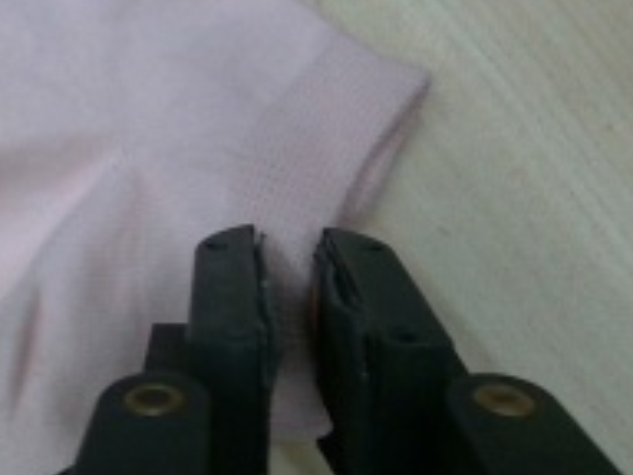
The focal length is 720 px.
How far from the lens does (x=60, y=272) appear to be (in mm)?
92

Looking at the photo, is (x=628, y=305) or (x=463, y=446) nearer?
(x=463, y=446)

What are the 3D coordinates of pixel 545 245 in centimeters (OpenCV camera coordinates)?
(3.8, 0.1, 12.5)

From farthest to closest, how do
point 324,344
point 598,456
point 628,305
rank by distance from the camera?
point 628,305
point 324,344
point 598,456

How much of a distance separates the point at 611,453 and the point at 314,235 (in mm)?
63

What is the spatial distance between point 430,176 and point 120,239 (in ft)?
0.18

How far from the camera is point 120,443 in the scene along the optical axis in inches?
2.39

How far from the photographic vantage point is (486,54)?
0.426 feet

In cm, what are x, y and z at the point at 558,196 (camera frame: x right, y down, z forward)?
(4.0, -0.7, 12.7)

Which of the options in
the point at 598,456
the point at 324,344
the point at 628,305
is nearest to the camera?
the point at 598,456

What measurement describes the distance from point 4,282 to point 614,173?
0.10 metres

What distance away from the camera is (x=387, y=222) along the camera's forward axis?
4.87 inches

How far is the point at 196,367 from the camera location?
7.2cm

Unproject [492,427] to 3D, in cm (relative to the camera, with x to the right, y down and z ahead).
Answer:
(1.6, 1.7, 6.7)

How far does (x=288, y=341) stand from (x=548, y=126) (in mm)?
64

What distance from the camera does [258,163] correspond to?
0.10m

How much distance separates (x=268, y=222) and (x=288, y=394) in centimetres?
2.3

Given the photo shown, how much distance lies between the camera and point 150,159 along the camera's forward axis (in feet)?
0.32

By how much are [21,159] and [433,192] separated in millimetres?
67

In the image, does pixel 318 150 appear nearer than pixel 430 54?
Yes

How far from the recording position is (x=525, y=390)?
73 millimetres

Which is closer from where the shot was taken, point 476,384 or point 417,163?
point 476,384

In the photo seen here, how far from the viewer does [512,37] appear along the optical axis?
0.13 meters
